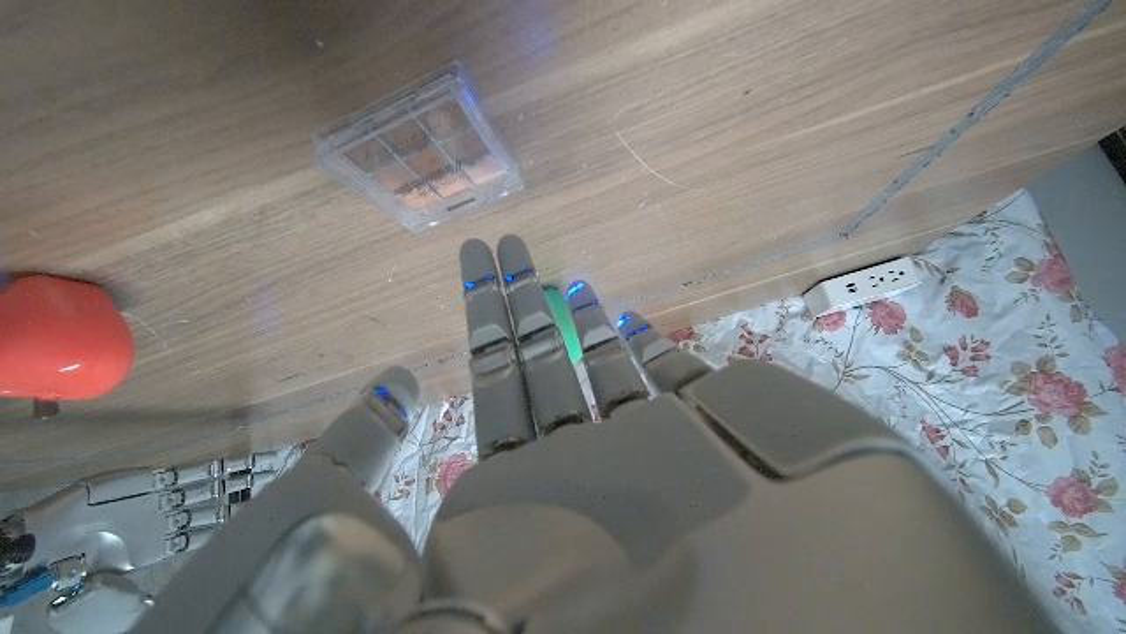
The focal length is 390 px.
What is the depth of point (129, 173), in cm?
16.3
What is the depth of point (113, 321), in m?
0.217
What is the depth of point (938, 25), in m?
0.196
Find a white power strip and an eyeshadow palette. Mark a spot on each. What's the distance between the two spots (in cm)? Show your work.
White power strip: pixel (866, 280), depth ≈ 63.4 cm
Eyeshadow palette: pixel (419, 148), depth ≈ 17.7 cm
Difference in the image plane ≈ 56.3 cm
Depth difference = 63.4 - 17.7 = 45.7 cm
Straight-line distance = sqrt(difference in the image plane^2 + depth difference^2) = sqrt(56.3^2 + 45.7^2) = 72.5 cm
